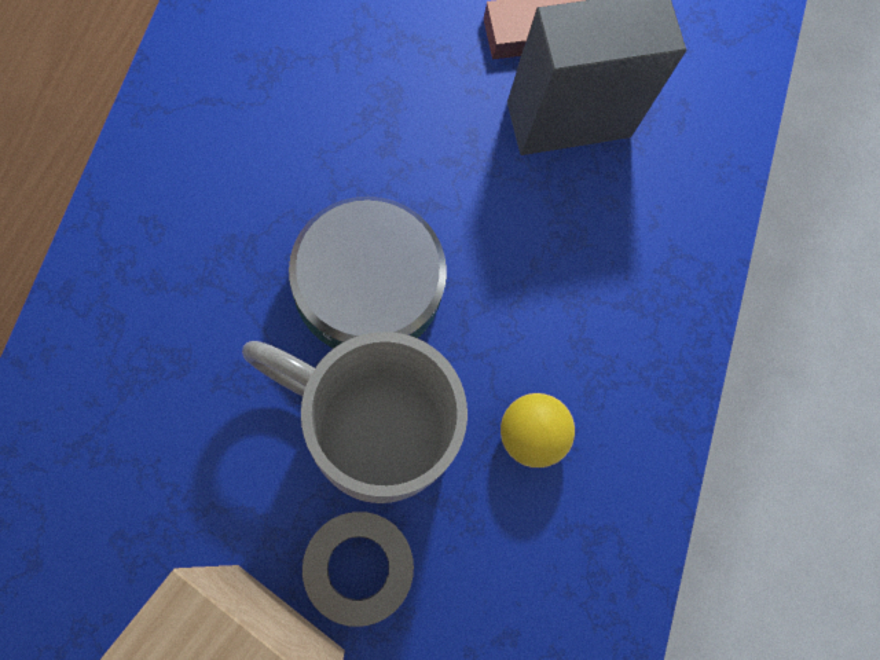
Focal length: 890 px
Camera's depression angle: 75°
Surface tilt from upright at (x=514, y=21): 90°
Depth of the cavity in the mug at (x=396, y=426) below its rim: 6.9 cm
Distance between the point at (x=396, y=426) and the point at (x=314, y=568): 8.8 cm
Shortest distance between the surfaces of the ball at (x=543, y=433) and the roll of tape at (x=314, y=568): 7.1 cm
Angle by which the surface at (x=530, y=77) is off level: 90°
